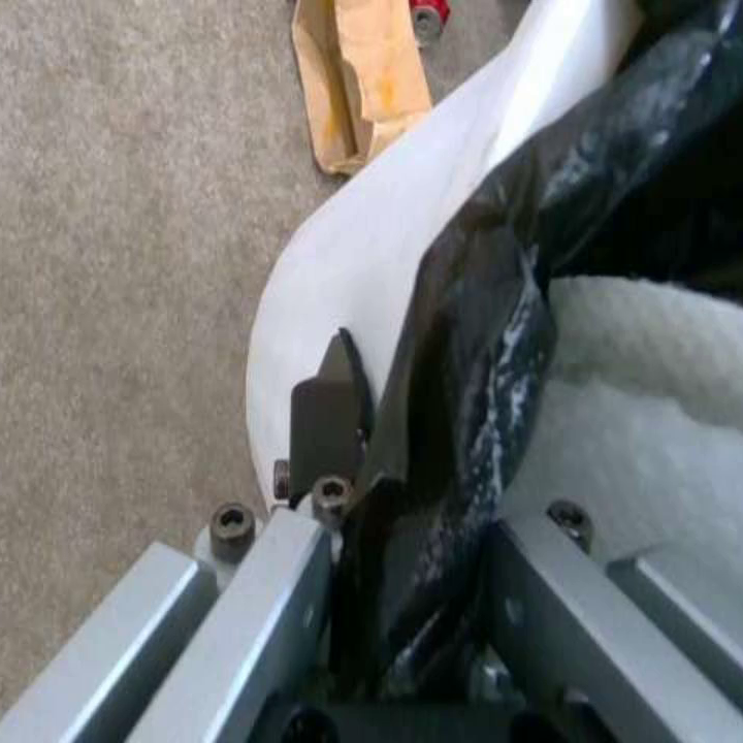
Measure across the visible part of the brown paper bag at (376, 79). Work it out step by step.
True size ≈ 12.1 cm
Edge pixels: (303, 92), (424, 71)
Size in the image = √((424 - 303)² + (92 - 71)²) = 123 px
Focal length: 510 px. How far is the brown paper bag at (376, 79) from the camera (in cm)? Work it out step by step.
Distance = focal length × true size / size in the image = 510 × 12.1 / 123 = 50.2 cm
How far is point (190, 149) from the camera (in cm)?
42.1
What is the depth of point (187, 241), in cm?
40.0
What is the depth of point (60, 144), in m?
0.357
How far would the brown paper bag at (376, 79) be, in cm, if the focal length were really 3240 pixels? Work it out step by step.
Distance = focal length × true size / size in the image = 3240 × 12.1 / 123 = 318.7 cm
